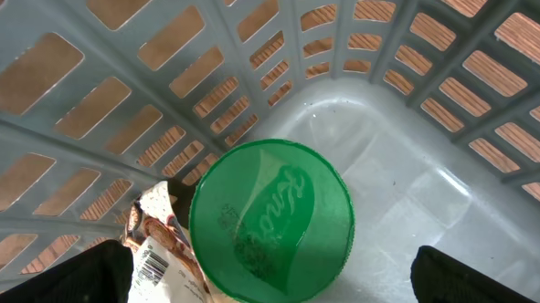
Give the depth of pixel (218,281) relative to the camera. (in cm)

11.3 cm

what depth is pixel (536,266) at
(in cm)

17.3 cm

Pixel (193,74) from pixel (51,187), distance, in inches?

2.8 in

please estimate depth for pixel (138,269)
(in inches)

5.8 in

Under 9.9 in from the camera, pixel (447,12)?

yep

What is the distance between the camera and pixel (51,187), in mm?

112 mm

